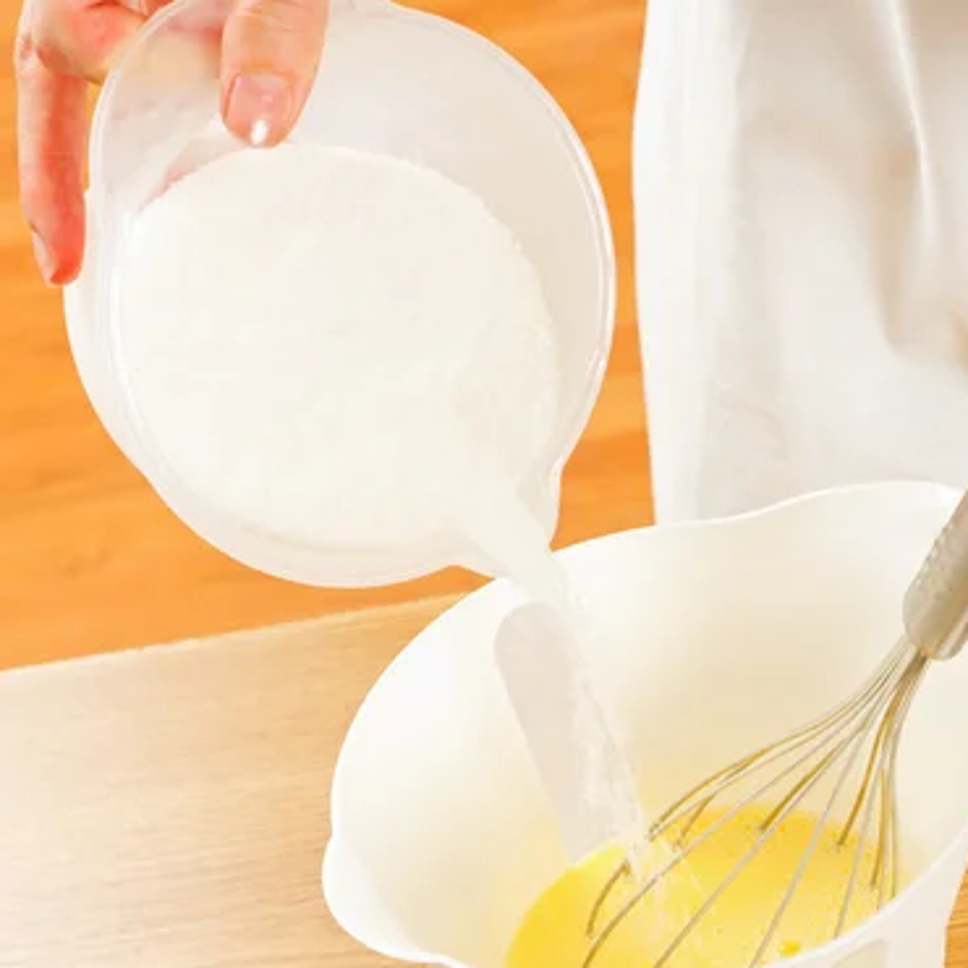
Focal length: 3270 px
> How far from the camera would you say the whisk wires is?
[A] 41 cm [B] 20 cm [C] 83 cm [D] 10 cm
C
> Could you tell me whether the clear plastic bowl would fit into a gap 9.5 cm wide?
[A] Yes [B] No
B
